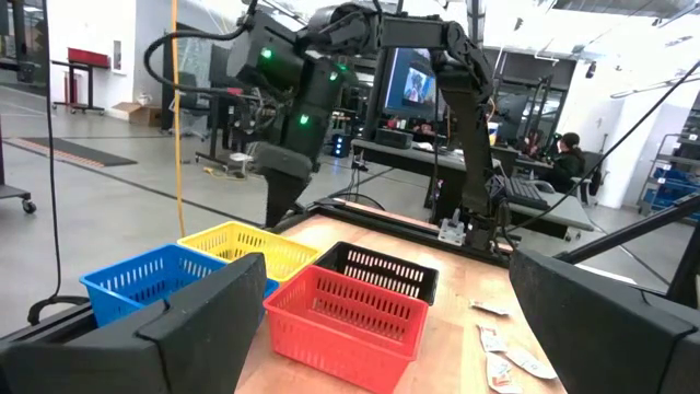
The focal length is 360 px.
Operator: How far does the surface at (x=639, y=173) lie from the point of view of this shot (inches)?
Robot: 174.6 inches
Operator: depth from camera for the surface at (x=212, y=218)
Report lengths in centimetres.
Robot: 259.8 centimetres
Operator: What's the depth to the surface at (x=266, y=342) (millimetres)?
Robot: 367 millimetres
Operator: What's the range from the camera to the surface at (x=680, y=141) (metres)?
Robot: 4.219 metres
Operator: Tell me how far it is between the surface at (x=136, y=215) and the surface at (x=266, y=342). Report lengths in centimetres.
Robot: 259.6 centimetres
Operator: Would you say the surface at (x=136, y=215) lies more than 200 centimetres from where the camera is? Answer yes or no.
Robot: Yes
